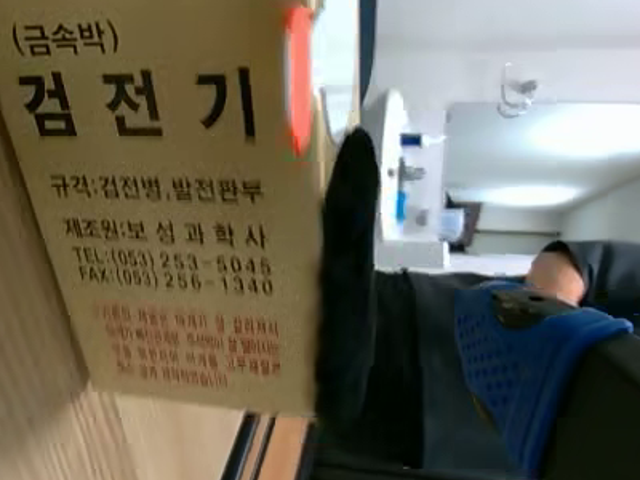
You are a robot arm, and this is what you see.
Tell me whether the cardboard box at column 172, row 178 is closer to the camera than pixel column 380, row 7. (yes/no) Answer: yes
Tell me whether pixel column 282, row 8 is closer to the camera than pixel column 24, row 365. (yes/no) Answer: yes
Tell me whether pixel column 524, row 32 is closer to the camera than pixel column 82, row 453. (yes/no) Answer: no
I'm wondering how far the cardboard box at column 172, row 178 is from pixel column 143, row 338. Answer: 7.1 centimetres
Distance, pixel column 82, row 453 to pixel column 282, row 8? Answer: 19.5 centimetres
